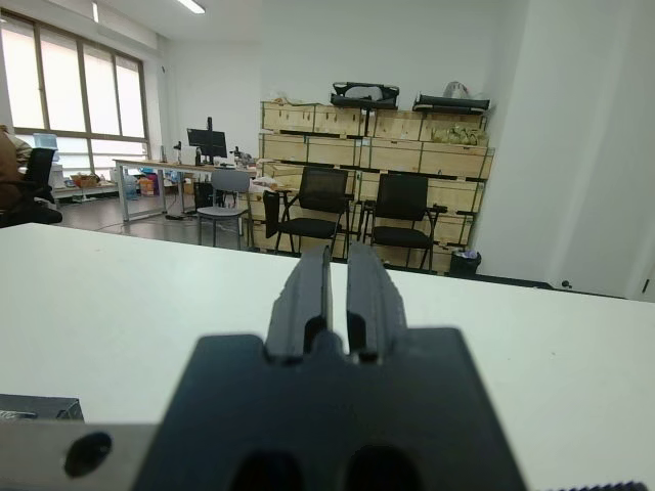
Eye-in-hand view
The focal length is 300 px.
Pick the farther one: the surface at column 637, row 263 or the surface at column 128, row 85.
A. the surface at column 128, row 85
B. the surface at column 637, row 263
A. the surface at column 128, row 85
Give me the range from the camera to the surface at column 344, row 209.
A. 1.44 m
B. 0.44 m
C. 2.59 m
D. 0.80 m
C. 2.59 m
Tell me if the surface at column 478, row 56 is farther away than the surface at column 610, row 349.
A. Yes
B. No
A. Yes
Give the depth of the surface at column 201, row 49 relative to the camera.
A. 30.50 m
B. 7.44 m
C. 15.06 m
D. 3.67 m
D. 3.67 m
